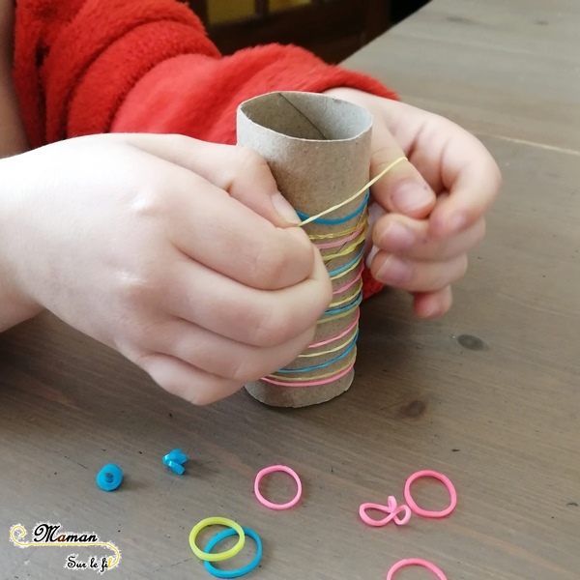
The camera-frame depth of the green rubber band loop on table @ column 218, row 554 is 33.9 centimeters.
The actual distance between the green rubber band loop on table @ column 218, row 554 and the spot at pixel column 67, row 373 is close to 10.6 centimeters.
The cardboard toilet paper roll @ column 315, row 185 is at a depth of 35.6 centimeters.
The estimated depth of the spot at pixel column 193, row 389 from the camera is 36.0 centimeters.
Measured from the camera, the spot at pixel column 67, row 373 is 40.5 centimeters away.
